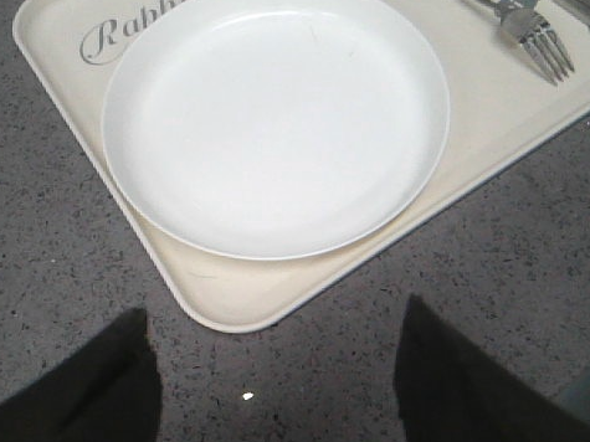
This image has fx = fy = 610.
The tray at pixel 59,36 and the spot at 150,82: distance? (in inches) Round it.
~3 inches
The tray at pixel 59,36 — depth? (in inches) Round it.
~15 inches
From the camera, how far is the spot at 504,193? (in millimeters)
~310 millimeters
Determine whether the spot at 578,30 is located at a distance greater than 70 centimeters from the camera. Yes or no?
No
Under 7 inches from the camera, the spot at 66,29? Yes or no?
No
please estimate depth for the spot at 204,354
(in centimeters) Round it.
~28 centimeters
